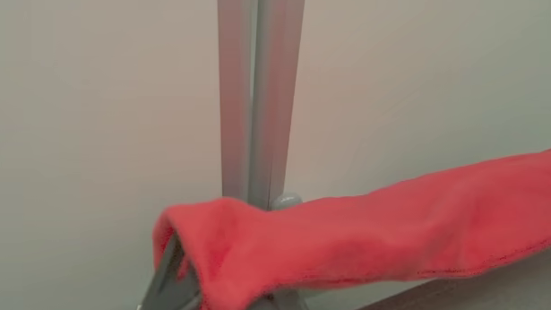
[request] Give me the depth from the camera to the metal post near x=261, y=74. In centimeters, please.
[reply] 41.9 centimeters
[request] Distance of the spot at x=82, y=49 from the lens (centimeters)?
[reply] 32.5 centimeters
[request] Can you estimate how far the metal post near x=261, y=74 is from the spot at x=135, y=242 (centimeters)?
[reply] 21.4 centimeters
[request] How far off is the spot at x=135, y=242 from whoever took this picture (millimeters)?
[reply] 442 millimeters
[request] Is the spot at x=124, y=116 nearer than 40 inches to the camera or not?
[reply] yes
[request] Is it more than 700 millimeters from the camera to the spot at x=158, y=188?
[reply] no
